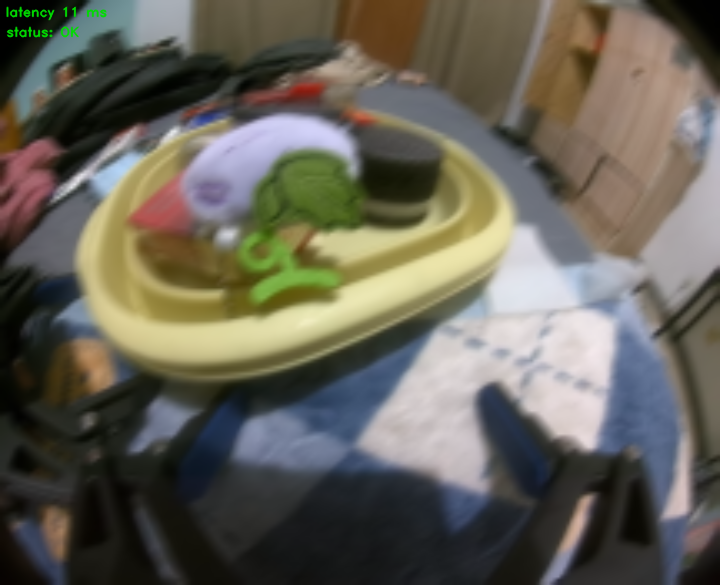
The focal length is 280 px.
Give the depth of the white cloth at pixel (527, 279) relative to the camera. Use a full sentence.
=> The z-distance from the camera to the white cloth at pixel (527, 279) is 0.146 metres.
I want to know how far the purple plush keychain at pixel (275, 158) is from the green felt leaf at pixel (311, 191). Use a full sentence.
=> A string stretched from the purple plush keychain at pixel (275, 158) to the green felt leaf at pixel (311, 191) would measure 0.016 metres.
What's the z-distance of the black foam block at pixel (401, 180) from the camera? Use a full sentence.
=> The black foam block at pixel (401, 180) has a depth from the camera of 0.137 metres.
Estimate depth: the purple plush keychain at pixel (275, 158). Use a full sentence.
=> The z-distance from the camera to the purple plush keychain at pixel (275, 158) is 0.071 metres.
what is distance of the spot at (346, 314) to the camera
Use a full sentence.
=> The camera sees the spot at (346, 314) at a depth of 0.081 metres.
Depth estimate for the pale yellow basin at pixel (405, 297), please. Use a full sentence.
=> The range from the camera to the pale yellow basin at pixel (405, 297) is 0.089 metres.
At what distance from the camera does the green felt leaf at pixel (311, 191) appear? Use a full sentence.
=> The distance from the camera to the green felt leaf at pixel (311, 191) is 0.075 metres.
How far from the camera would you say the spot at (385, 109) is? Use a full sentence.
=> The scene depth at the spot at (385, 109) is 0.331 metres.
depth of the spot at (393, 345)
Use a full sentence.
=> The spot at (393, 345) lies at roughly 0.119 metres from the camera.
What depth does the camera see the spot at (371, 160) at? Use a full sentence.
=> The camera sees the spot at (371, 160) at a depth of 0.132 metres.
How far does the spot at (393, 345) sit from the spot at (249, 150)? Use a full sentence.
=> Between the spot at (249, 150) and the spot at (393, 345), the distance is 0.094 metres.
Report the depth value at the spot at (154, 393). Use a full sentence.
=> The spot at (154, 393) sits 0.092 metres from the camera.
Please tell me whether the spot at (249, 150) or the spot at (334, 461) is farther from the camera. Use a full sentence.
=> Of the spot at (249, 150) and the spot at (334, 461), the camera is farther from the spot at (334, 461).
